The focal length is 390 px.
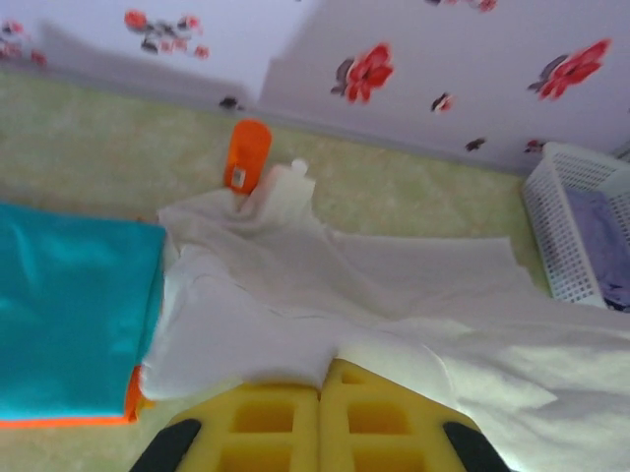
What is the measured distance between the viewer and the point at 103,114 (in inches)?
22.22

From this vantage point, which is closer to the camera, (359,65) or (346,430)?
(346,430)

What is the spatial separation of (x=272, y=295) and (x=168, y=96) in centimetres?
37.2

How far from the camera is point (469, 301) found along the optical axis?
61.9 cm

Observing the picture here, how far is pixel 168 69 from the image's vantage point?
59.8cm

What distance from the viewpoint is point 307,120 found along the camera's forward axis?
0.69m

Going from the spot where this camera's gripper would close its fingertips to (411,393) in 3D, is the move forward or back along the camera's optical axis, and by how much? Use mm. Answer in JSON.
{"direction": "back", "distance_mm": 22}

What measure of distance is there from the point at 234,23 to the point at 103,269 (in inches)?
14.71

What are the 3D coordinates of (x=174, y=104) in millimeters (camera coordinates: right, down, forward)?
(-226, -211, 619)

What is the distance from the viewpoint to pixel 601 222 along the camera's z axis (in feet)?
2.57

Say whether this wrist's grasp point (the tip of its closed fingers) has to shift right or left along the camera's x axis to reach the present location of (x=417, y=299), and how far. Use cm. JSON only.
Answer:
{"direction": "right", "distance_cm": 15.6}

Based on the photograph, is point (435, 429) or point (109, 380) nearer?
point (435, 429)

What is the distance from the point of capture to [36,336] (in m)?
0.36

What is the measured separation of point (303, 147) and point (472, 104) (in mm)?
308

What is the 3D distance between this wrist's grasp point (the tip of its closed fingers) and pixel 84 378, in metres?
0.36

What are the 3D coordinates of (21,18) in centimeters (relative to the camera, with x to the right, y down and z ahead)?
(-39.7, -29.4, 51.9)

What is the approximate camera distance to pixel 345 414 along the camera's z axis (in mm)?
67

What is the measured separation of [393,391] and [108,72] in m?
0.69

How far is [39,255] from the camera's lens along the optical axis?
392 mm

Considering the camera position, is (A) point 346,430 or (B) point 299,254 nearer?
(A) point 346,430

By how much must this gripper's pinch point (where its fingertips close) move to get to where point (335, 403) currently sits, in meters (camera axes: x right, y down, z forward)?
(0.003, 0.001, -0.026)

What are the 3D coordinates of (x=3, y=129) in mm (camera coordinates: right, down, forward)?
(-412, -141, 507)

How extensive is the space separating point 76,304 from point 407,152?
589 millimetres

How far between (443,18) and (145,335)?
0.56 metres

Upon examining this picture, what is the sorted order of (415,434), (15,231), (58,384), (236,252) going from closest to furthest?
1. (415,434)
2. (58,384)
3. (15,231)
4. (236,252)

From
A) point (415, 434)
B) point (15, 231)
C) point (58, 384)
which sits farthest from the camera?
point (15, 231)

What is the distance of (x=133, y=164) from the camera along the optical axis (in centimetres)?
54.5
